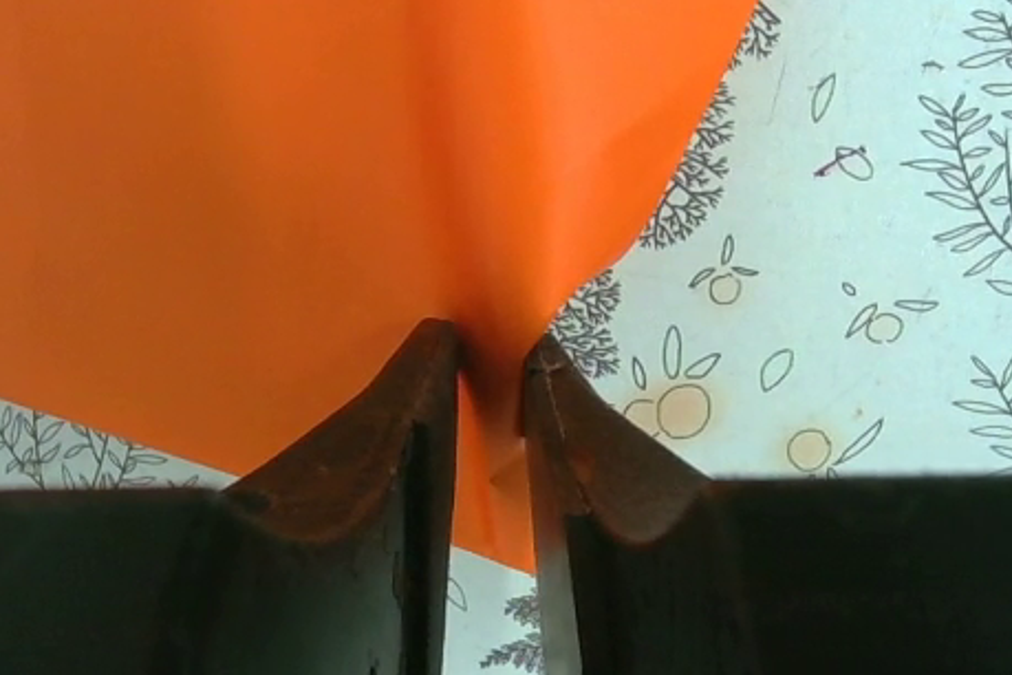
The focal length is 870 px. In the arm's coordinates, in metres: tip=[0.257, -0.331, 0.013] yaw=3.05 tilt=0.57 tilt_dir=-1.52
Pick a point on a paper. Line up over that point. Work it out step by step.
Paper: pixel (232, 40)
Where the gripper would land: (489, 339)
Offset right in the image ~ -0.041 m
Offset up in the image ~ 0.051 m
Image right, in the arm's axes = (cos(yaw), sin(yaw)) = (cos(3.05), sin(3.05)) = (-0.996, 0.091)
Image up, in the arm's axes = (-sin(yaw), cos(yaw)) = (-0.091, -0.996)
Move = offset right * image right + offset up * image up = -0.041 * (-0.996, 0.091) + 0.051 * (-0.091, -0.996) = (0.036, -0.055) m
Goal = tip + move = (0.257, -0.331) + (0.036, -0.055) = (0.293, -0.386) m
Length of the move = sqrt(0.036**2 + (-0.055)**2) = 0.066 m
Lined up to begin with (within 0.02 m)? 0.066 >= 0.02, so no
